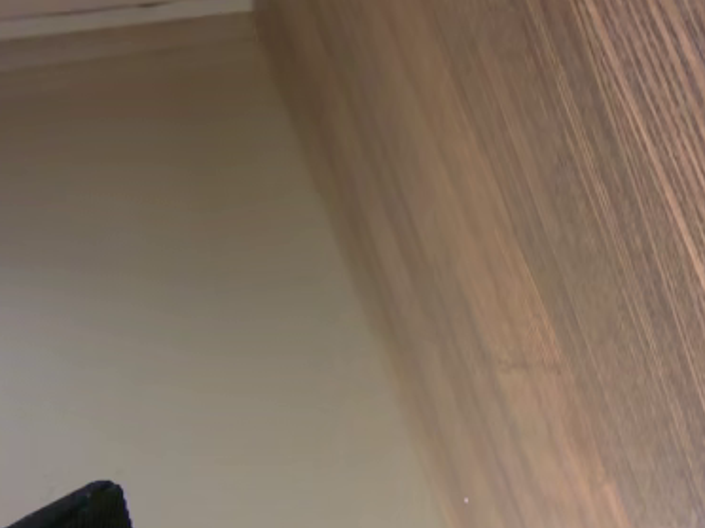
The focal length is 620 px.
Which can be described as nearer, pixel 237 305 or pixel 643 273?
pixel 643 273

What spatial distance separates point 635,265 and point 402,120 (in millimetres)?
232

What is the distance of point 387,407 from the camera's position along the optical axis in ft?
2.25

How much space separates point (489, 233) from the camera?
375mm

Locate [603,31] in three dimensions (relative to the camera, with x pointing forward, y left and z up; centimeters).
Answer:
(23.7, -10.0, 9.3)

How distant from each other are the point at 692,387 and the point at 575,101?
0.14 meters

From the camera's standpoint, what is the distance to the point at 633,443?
0.976 feet

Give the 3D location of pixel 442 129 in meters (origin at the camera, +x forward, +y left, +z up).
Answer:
(0.392, -0.058, 0.086)

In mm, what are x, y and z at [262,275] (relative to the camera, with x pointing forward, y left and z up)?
(691, 95, -13)

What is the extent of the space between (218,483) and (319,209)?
0.31m

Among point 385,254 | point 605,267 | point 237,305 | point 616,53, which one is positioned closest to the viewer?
point 616,53

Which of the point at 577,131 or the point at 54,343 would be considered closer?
the point at 577,131

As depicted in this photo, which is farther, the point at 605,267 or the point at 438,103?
the point at 438,103

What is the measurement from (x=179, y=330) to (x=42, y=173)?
0.21m

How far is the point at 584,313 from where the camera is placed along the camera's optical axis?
12.02 inches

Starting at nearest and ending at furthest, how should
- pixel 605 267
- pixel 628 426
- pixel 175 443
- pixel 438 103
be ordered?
1. pixel 605 267
2. pixel 628 426
3. pixel 438 103
4. pixel 175 443

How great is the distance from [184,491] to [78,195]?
32.0 cm

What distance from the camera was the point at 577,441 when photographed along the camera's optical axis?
1.150ft

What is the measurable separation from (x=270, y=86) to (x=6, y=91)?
0.875 ft

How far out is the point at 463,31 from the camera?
33.5cm

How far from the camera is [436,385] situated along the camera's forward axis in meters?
0.56

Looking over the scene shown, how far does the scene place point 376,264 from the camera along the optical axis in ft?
2.01

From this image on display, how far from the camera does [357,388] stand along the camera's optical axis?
0.68 metres
